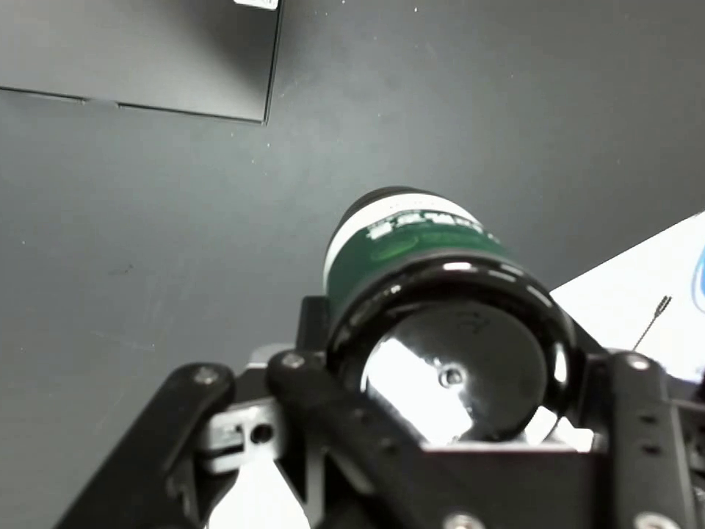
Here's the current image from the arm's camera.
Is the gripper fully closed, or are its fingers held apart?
The gripper is partly open, with its fingers held apart around an object.
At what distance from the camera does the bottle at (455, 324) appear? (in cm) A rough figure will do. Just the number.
13
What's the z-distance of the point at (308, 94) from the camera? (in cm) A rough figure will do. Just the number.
42
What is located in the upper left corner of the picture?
A dark, flat-sided box
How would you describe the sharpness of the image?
Somewhat soft and blurry
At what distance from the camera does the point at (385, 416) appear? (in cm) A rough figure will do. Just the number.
10
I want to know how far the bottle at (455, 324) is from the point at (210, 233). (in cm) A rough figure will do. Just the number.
37
